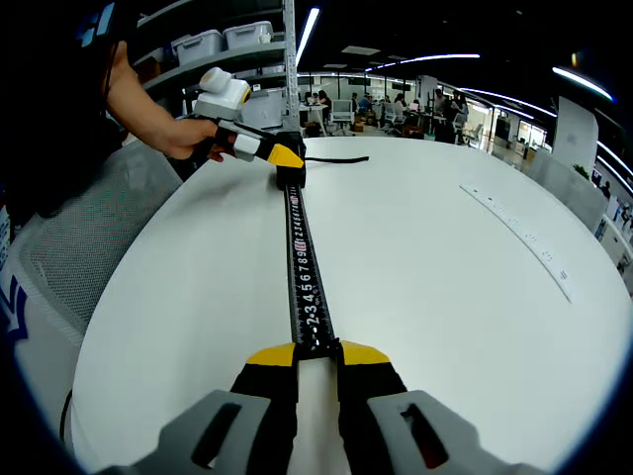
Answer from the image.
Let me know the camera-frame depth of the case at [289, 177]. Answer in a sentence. That's 11.8in.
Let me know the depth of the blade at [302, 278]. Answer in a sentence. That's 6.4in.
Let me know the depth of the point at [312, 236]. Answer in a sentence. That's 8.7in.
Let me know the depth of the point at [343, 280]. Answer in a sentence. That's 6.8in.
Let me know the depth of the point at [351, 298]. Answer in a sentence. That's 6.2in.
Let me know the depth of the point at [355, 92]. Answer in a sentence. That's 196.5in.
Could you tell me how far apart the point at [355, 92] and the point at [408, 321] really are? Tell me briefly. Best guess: 266.4in.
